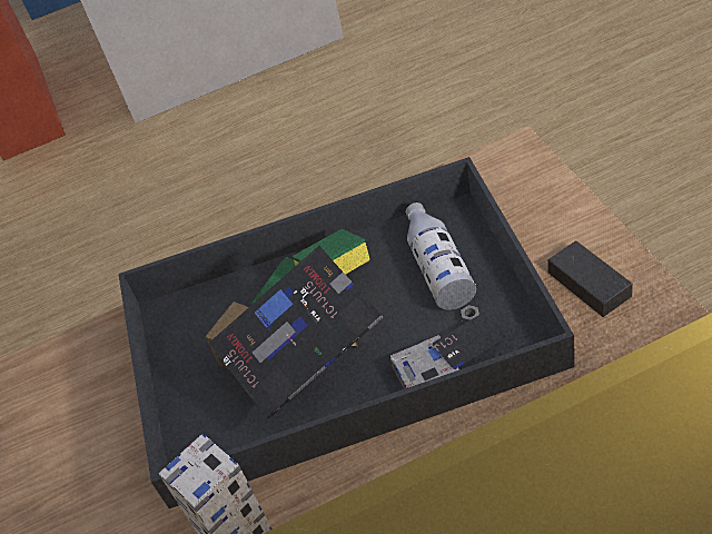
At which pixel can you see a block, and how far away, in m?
(590, 278), 1.416 m

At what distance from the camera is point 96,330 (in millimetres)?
1564

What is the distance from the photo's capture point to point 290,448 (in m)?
1.302

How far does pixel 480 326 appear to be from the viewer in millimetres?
1392

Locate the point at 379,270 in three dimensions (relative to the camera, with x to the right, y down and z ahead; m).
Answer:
(0.038, 0.006, 1.539)

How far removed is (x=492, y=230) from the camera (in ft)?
5.086

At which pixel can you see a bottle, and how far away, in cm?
(438, 259), 144.7 cm

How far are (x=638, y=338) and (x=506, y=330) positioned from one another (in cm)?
18.7

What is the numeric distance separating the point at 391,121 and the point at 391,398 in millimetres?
1661

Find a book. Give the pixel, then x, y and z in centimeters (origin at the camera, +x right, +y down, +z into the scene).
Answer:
(295, 332), at (-8.6, 9.2, 135.6)

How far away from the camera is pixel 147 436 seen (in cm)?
131.5

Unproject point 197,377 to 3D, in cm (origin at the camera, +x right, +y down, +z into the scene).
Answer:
(-24.2, 16.9, 146.0)

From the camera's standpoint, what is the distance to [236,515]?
3.822ft

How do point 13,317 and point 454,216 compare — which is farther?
point 13,317

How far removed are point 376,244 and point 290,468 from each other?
42.3 cm

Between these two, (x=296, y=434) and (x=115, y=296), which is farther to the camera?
(x=115, y=296)

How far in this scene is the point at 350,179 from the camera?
2.696 m

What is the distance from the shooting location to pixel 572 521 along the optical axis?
0.903m

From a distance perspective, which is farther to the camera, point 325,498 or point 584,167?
point 584,167

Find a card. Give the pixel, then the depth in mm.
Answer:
(466, 342), 1377 mm

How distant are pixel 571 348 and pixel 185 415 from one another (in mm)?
568
